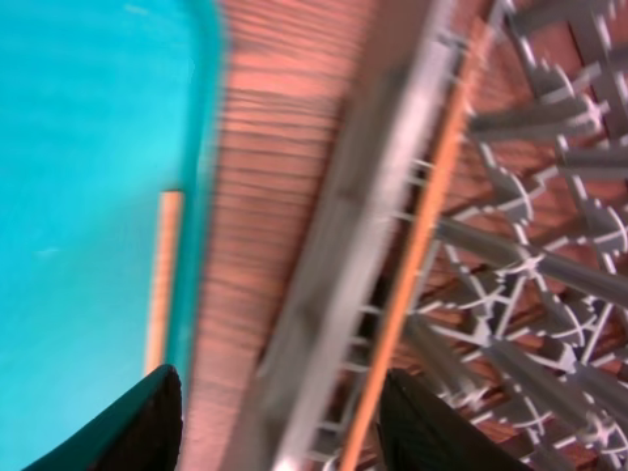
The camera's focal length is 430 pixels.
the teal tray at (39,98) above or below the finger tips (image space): Above
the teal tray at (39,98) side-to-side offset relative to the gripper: Left 12.4 cm
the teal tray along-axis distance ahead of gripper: 15.4 cm
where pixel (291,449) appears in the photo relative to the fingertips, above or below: Below
